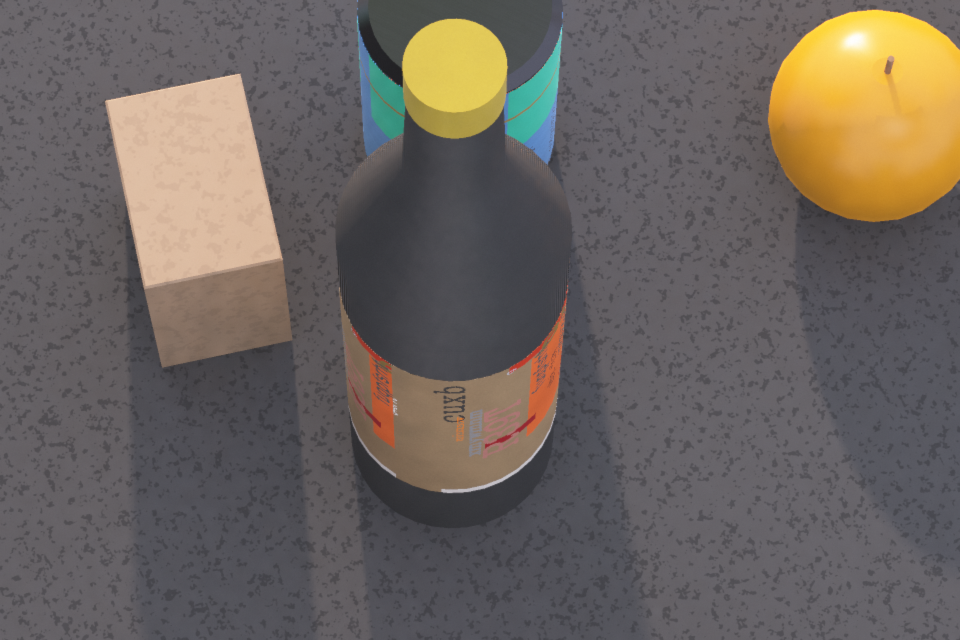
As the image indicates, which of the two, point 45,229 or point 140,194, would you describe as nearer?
point 140,194

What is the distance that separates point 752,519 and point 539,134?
16.4cm

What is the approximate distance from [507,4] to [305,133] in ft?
0.440

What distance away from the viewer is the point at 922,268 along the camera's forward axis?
1191 mm

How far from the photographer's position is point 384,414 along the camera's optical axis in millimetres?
1061

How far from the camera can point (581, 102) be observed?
1.217 meters

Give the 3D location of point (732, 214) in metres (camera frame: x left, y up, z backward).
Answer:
(-0.098, 0.041, -1.199)

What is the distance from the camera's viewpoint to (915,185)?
1.148m

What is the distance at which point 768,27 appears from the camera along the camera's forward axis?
4.037 feet

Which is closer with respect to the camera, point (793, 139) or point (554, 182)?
point (554, 182)

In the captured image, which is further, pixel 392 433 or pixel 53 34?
pixel 53 34

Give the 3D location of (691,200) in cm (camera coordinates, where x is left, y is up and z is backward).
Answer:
(-8.2, 4.6, -120.1)

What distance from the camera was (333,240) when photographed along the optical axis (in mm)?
1193

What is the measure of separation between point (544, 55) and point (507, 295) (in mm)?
160

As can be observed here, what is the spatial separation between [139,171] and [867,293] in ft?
0.929

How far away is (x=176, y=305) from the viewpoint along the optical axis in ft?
3.678

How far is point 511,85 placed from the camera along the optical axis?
110.0cm

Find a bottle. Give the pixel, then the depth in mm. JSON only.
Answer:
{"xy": [453, 293], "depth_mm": 963}
